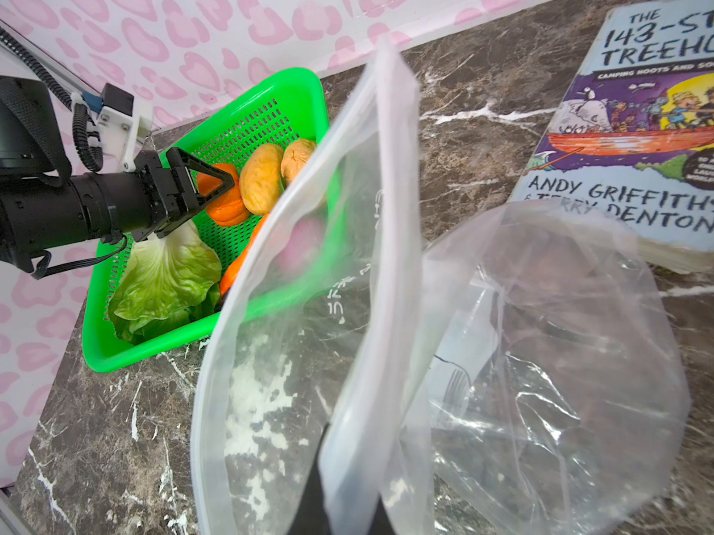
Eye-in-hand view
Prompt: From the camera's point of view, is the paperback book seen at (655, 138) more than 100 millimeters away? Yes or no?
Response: yes

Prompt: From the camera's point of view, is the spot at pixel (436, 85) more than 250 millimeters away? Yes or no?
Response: yes

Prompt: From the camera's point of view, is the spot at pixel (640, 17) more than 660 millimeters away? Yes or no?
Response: no

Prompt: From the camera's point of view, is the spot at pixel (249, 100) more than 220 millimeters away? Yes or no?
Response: yes

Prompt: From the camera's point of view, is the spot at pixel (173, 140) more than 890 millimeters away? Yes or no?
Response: no

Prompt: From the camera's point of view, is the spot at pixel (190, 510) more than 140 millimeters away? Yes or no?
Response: yes

